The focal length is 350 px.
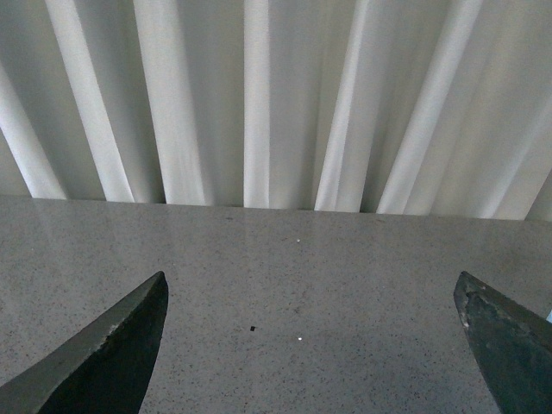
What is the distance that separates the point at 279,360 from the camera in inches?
15.18

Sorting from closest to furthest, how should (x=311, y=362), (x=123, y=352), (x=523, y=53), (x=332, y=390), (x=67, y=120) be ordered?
(x=123, y=352) → (x=332, y=390) → (x=311, y=362) → (x=523, y=53) → (x=67, y=120)

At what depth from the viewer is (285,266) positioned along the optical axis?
521 millimetres

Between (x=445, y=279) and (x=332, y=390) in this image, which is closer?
(x=332, y=390)

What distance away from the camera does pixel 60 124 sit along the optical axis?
621 millimetres

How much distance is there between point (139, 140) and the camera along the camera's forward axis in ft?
2.018

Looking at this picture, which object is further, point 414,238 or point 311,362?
point 414,238

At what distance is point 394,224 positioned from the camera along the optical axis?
627mm

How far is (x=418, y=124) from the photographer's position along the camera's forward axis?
53.7 centimetres

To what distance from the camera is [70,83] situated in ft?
1.863

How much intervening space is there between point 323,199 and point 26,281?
490 millimetres

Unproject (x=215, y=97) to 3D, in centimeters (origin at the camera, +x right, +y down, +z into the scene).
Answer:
(-10.0, -19.2, 57.4)

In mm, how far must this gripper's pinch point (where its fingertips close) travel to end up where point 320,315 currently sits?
362

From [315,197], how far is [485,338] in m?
0.590

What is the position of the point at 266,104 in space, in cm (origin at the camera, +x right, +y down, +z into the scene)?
(-1.3, -16.6, 53.4)

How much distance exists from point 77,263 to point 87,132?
231 mm

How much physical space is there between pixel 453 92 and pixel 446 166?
138 millimetres

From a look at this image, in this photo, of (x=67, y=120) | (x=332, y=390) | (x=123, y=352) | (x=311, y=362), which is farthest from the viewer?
(x=67, y=120)

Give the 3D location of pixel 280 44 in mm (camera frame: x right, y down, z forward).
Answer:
(8, -240, 490)

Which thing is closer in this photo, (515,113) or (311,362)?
(311,362)

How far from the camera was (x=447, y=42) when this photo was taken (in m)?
0.466

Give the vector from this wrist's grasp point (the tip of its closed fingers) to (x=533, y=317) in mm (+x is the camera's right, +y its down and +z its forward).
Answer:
(50, 3, -25)

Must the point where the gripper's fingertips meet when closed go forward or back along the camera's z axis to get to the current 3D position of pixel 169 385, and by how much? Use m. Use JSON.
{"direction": "forward", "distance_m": 0.256}

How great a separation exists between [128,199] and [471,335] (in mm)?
674

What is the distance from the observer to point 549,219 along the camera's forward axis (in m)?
0.652

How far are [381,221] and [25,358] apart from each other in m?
0.559

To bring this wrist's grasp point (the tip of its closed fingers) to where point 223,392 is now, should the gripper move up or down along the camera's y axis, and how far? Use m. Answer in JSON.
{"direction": "down", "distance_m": 0.165}
